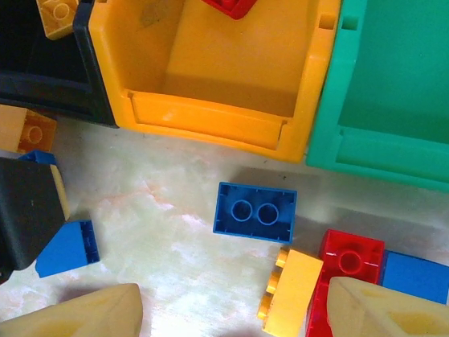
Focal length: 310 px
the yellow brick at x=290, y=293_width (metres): 0.02
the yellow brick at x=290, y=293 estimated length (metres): 0.05
